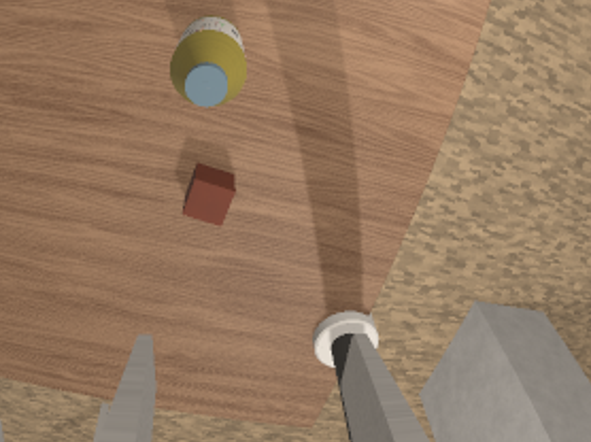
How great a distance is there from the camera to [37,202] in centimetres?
55.5

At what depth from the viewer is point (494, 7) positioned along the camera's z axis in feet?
4.581

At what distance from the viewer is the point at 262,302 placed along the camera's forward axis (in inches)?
26.11

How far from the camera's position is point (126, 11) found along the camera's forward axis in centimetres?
46.8

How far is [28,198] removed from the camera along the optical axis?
1.808ft

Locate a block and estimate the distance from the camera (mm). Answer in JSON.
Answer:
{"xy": [209, 194], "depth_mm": 531}

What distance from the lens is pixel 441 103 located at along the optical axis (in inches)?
21.98

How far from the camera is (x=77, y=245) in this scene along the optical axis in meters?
0.590

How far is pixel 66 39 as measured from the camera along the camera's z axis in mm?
471

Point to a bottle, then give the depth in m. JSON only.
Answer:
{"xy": [209, 54], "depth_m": 0.366}
